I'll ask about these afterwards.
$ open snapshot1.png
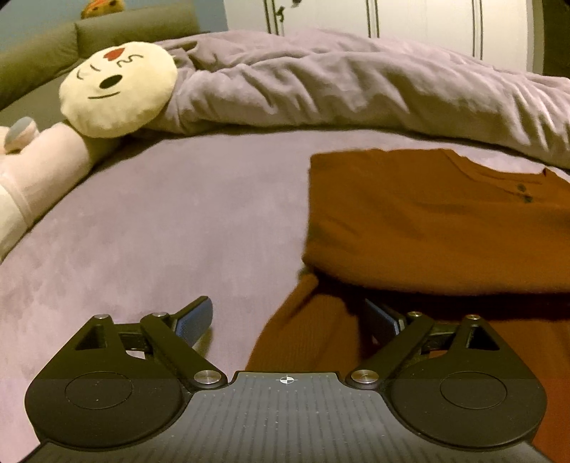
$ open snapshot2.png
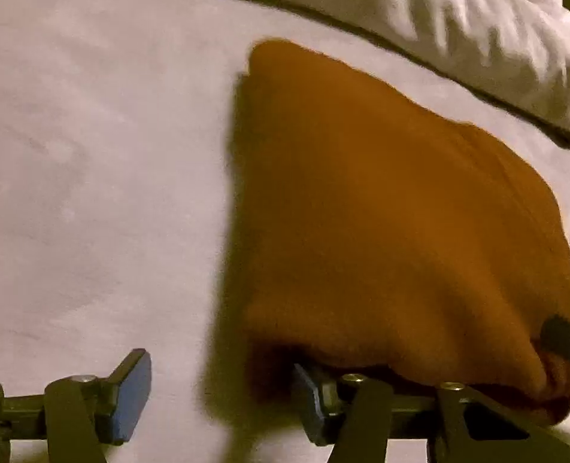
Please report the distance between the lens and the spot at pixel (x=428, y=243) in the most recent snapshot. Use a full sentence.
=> By my estimate, the spot at pixel (x=428, y=243) in the most recent snapshot is 18.3 cm from the camera.
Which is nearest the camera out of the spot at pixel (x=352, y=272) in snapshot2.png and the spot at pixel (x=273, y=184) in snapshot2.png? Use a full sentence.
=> Of the spot at pixel (x=352, y=272) in snapshot2.png and the spot at pixel (x=273, y=184) in snapshot2.png, the one in front from the camera's view is the spot at pixel (x=352, y=272) in snapshot2.png.
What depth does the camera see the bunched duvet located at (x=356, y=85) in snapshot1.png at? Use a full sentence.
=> The range from the camera to the bunched duvet located at (x=356, y=85) in snapshot1.png is 35.7 cm.
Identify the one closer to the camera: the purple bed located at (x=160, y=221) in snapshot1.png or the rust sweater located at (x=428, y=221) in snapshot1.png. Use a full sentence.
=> Between the rust sweater located at (x=428, y=221) in snapshot1.png and the purple bed located at (x=160, y=221) in snapshot1.png, the nearer to the camera turns out to be the rust sweater.
